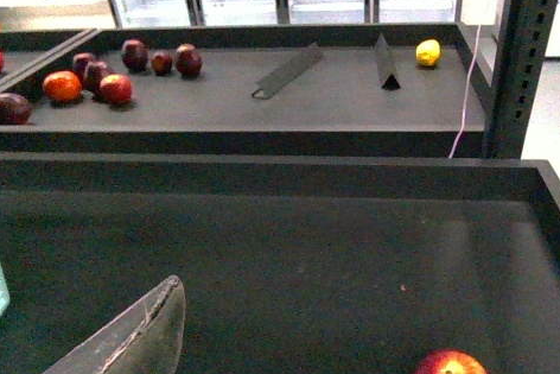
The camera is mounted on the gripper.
(1) Is one of the dark red fruits too wide to go between the gripper's fingers at their full opening of 19 centimeters?
Solution: no
(2) Centring the dark red fruits horizontally in the frame: does it need to travel right or left?
Solution: right
